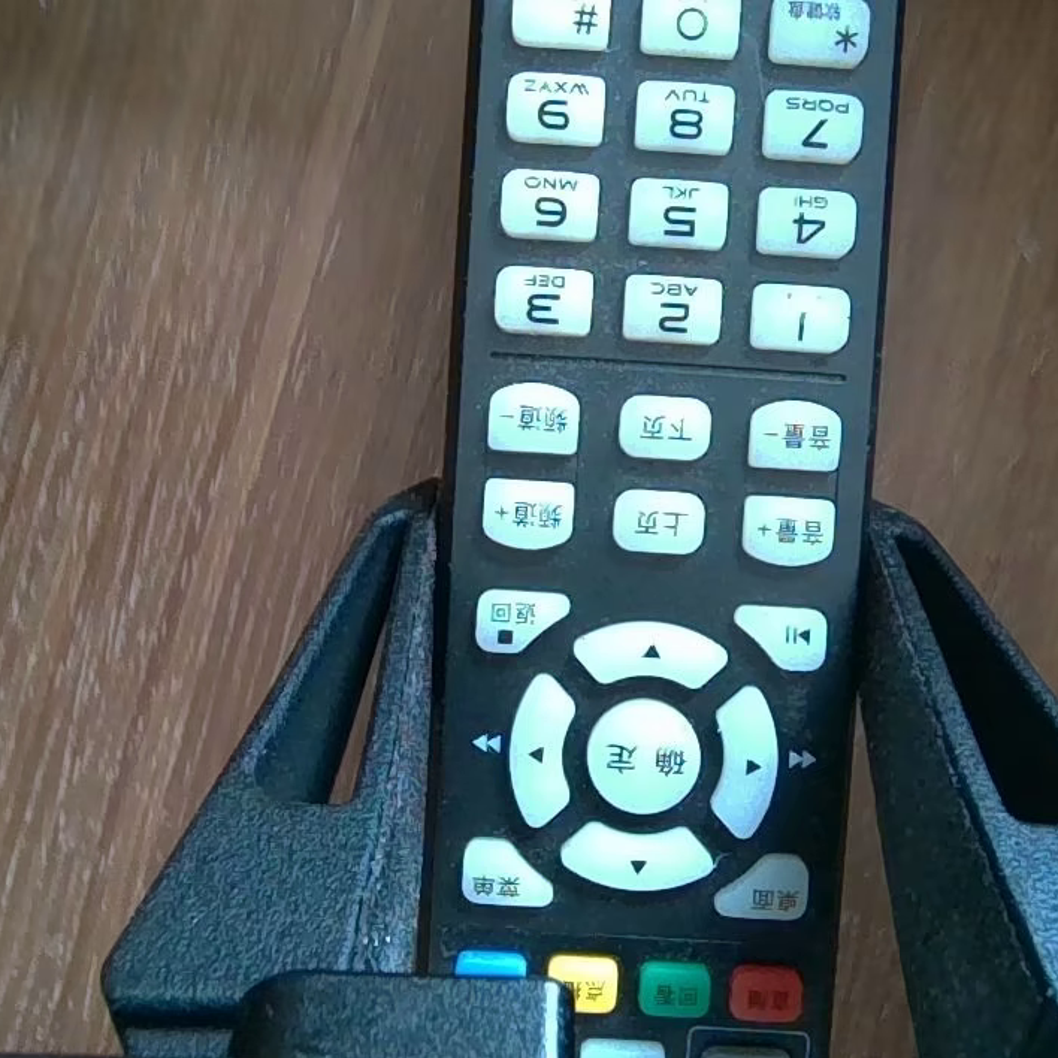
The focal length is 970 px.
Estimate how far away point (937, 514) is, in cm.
14.8
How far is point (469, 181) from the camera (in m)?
0.095
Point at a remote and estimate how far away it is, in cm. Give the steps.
Pixel: (674, 218)
Edges: (439, 513), (860, 541)
Span in the image = sqrt((860 - 439)^2 + (541 - 513)^2) = 422 px
Actual span ≈ 4.1 cm
Depth = focal length * actual span / span in the image = 970 * 4.1 / 422 = 9.4 cm
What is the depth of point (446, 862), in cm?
9.4
